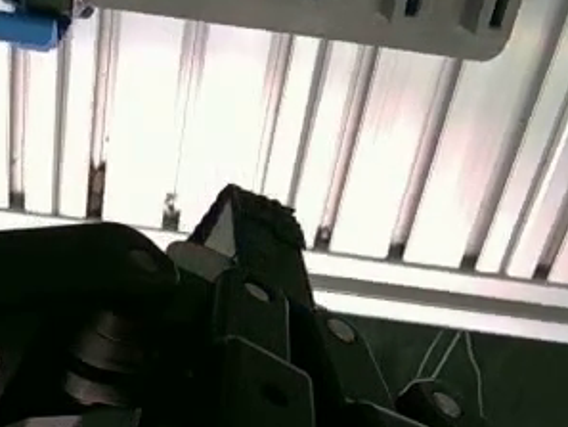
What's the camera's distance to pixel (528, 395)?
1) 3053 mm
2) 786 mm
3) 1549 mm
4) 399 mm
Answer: 3
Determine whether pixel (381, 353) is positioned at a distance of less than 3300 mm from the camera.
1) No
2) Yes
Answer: 2
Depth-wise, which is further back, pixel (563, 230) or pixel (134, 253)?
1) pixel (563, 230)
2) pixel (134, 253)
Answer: 1
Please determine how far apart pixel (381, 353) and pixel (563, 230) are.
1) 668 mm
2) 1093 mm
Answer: 2
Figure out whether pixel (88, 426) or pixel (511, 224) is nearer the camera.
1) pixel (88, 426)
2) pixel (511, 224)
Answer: 1
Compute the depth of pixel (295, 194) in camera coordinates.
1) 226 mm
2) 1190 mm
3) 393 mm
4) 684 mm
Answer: 3
